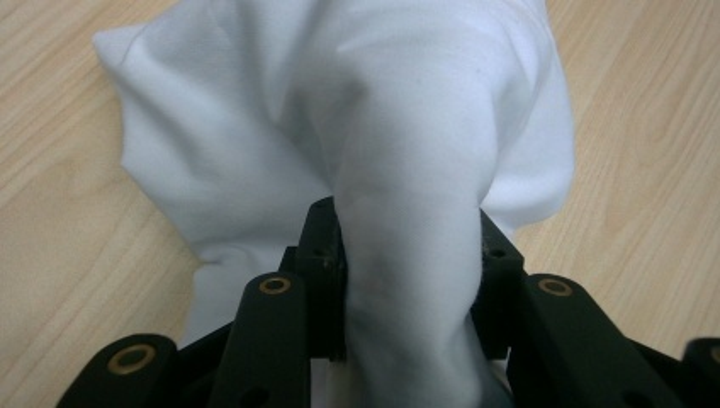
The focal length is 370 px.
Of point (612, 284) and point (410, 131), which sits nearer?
point (410, 131)

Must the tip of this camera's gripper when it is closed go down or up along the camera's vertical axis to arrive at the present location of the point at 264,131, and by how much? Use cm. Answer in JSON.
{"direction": "up", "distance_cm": 2.8}

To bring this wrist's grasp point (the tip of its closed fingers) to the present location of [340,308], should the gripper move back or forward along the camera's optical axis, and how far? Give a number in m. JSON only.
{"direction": "back", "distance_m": 0.036}

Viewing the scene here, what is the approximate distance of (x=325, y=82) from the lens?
8.2 cm

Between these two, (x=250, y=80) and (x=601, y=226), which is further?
(x=601, y=226)

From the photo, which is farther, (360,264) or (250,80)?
(250,80)

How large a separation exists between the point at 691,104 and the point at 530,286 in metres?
0.182

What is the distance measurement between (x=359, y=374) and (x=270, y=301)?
0.024 meters

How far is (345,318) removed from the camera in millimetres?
78

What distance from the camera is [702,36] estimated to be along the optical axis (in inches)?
7.37

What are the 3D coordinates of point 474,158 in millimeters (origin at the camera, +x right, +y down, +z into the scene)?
(22, -9, 69)

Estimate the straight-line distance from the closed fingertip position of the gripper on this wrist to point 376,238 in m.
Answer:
0.043

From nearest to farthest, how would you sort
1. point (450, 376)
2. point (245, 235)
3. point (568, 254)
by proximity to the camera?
1. point (450, 376)
2. point (245, 235)
3. point (568, 254)

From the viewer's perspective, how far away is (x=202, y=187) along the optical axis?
10.3 cm

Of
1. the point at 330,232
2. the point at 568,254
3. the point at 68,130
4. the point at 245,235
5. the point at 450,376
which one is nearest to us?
the point at 450,376

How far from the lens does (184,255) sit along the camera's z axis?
13.1 centimetres

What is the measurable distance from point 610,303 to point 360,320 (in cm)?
13.6

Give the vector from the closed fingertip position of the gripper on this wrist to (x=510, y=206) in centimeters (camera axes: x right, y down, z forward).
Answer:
(3.7, -0.7, 0.2)

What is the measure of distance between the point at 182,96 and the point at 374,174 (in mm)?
64

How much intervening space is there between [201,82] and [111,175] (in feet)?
0.198

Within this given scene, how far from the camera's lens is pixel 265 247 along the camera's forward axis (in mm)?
115

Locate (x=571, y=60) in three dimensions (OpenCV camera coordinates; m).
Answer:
(0.099, -0.068, 0.172)

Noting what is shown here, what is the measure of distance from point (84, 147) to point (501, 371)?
0.151 meters

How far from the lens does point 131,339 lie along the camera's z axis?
5.8cm

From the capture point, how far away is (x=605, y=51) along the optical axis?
176 mm

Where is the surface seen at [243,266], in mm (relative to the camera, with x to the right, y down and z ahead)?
(-36, 19, 113)

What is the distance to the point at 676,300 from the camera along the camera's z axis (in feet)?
0.529
